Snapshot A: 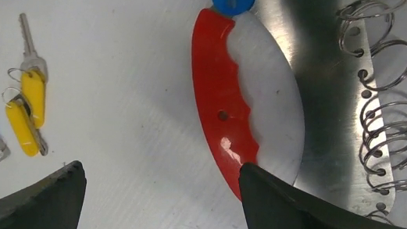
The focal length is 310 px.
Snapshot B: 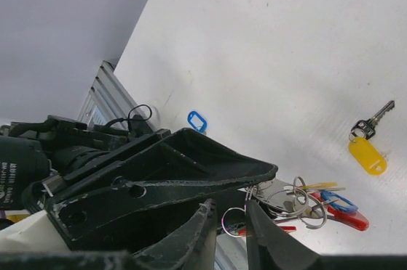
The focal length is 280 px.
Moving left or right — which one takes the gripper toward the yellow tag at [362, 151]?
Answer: Right.
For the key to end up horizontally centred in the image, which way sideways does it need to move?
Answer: Left.
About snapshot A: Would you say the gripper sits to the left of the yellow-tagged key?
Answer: No.
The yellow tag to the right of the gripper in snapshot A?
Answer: No.
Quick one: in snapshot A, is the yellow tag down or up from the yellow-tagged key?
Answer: Down.
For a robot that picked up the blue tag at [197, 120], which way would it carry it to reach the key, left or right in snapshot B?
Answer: Right.
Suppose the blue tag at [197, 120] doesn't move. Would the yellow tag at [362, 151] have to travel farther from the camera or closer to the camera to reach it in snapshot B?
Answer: Farther.
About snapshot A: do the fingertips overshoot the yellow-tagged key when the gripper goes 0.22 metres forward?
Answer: Yes.
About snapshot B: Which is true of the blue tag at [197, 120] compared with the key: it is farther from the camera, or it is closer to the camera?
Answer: Farther.
